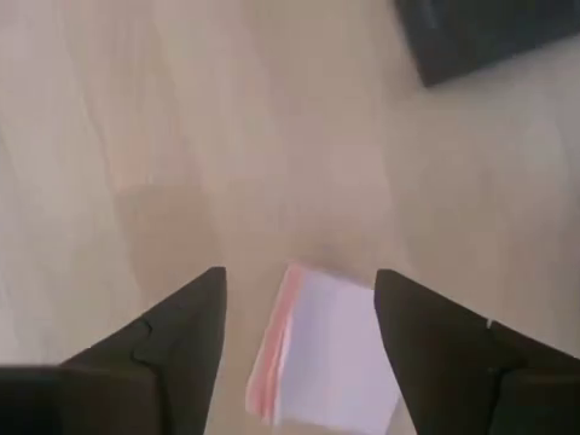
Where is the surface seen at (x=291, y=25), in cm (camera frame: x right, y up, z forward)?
(0.1, 10.3, 20.9)

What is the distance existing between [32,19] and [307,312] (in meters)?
0.22

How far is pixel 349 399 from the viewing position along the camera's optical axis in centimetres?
21.7

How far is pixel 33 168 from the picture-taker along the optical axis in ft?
0.68

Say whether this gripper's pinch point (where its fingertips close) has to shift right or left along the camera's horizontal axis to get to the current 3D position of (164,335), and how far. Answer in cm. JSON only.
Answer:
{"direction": "left", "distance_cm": 2.3}

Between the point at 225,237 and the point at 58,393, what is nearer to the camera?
the point at 58,393

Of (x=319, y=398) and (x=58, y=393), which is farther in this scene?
(x=319, y=398)

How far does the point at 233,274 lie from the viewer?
0.21 m

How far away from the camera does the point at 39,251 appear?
0.681 feet

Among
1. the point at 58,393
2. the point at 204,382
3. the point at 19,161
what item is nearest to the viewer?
the point at 58,393

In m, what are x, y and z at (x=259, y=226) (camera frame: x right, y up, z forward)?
(-0.017, -0.005, 0.212)

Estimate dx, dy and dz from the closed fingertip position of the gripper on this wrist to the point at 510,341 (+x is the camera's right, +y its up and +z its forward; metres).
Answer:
(0.033, -0.002, -0.044)

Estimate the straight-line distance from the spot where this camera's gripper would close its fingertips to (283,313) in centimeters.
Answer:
11.1

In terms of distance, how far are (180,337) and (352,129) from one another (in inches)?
6.80

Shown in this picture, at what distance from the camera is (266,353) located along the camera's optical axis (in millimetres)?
215

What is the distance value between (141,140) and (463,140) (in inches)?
6.85

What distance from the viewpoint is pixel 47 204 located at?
0.21 metres

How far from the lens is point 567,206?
0.717ft

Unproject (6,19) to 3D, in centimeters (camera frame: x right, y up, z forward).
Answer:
(-15.6, 10.9, 20.2)

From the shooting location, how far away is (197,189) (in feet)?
0.69

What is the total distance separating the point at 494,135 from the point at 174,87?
175 mm

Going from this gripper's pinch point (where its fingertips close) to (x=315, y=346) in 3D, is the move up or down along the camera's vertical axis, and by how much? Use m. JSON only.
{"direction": "down", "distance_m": 0.053}

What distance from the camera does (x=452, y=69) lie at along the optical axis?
0.21m

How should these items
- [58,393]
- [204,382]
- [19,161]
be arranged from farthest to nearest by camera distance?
[19,161] > [204,382] > [58,393]

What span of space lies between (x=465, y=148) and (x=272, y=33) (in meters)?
0.12

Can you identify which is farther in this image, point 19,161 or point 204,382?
point 19,161

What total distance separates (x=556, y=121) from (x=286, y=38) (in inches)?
5.94
